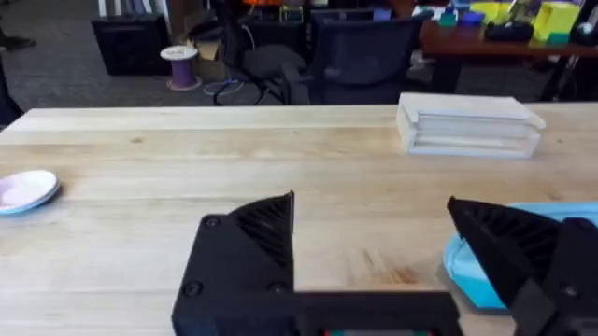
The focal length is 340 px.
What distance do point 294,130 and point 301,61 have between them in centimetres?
146.7

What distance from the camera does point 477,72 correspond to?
2.721m

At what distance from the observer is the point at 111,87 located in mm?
2533

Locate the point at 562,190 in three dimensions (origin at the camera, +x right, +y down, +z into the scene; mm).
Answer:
(325, 24, 416)

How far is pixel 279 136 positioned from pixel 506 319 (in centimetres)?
34.7

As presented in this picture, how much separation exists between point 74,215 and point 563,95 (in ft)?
8.875

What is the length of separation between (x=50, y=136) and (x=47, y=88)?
254.6 cm

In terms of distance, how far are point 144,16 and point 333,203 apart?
9.902ft

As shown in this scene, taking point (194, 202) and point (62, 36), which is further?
point (62, 36)

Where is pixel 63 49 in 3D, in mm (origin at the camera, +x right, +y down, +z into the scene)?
(-2118, -1105, 3088)

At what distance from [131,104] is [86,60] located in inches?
38.98

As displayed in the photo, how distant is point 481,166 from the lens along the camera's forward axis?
1.486ft

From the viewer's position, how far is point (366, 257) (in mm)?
347

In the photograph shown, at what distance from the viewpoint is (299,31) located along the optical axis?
7.880 feet

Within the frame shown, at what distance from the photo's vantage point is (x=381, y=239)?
0.363m

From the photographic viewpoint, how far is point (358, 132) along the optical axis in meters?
0.516

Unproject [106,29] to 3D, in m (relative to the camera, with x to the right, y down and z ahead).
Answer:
(-1.495, -1.123, 2.685)

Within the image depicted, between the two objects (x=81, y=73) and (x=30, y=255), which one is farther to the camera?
(x=81, y=73)

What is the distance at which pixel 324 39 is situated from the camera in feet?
4.135

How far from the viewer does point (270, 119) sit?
0.542 m

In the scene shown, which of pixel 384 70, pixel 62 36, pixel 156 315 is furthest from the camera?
pixel 62 36

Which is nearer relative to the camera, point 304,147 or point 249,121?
point 304,147

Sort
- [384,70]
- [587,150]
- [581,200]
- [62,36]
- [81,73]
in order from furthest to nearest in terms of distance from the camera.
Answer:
[62,36], [81,73], [384,70], [587,150], [581,200]
